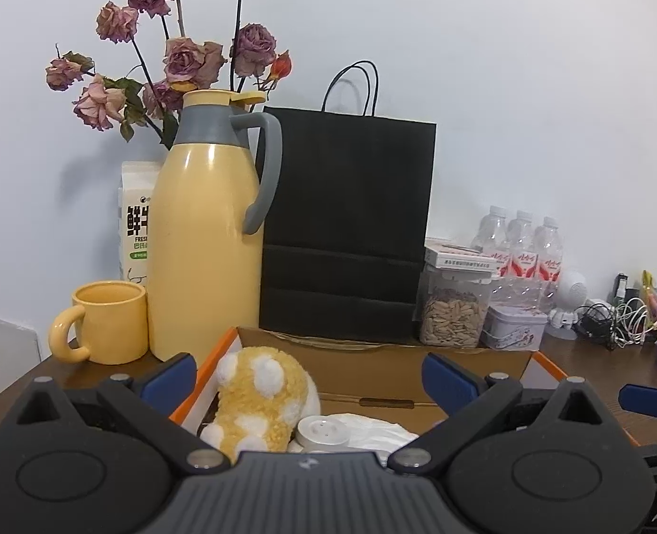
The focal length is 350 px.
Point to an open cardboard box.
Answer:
(373, 369)

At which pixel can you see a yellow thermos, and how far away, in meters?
(207, 254), 0.350 meters

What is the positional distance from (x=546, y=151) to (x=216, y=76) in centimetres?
61.0

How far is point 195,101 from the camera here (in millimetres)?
340

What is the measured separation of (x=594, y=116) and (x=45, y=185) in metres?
1.212

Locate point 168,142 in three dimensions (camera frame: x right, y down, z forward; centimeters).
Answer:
(-22.8, -17.9, 45.0)

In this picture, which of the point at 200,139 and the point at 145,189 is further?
the point at 145,189

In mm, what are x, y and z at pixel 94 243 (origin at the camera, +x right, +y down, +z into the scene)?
(-470, -48, 601)

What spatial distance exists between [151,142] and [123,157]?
2.56 inches

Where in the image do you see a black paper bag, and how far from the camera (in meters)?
(345, 235), 0.501 meters

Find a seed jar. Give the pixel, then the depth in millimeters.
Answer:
[454,302], 504 millimeters

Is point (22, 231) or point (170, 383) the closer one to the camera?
point (170, 383)

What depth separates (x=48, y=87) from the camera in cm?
52.5

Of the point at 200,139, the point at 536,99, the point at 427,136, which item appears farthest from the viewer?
the point at 536,99

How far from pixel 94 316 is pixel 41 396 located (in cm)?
31.4

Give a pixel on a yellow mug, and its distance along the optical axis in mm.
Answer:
[107, 321], 333 mm

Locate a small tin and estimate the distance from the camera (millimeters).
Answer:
(515, 327), 506 millimeters

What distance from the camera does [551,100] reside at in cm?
56.1

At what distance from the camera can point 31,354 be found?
64.2 cm

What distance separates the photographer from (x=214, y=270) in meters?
0.356

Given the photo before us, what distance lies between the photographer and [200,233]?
13.56 inches

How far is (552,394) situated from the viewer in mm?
85

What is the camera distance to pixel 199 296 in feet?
1.166
